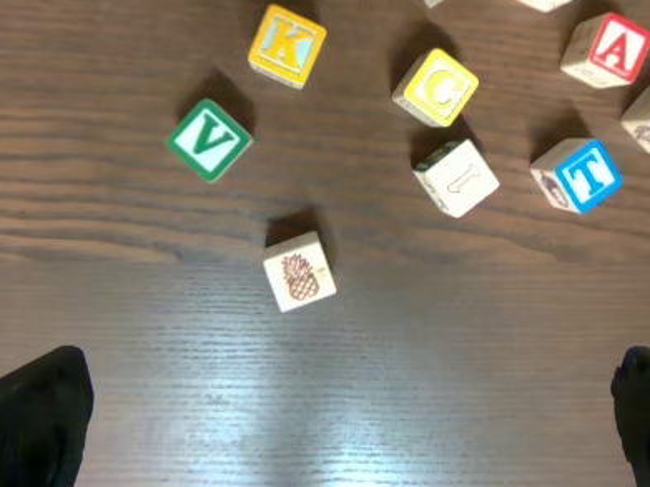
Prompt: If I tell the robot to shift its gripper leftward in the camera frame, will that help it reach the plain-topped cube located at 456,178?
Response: No.

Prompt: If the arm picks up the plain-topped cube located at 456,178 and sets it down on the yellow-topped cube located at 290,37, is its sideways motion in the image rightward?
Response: No.

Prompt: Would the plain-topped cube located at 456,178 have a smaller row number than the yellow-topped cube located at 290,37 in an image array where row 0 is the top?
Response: No.

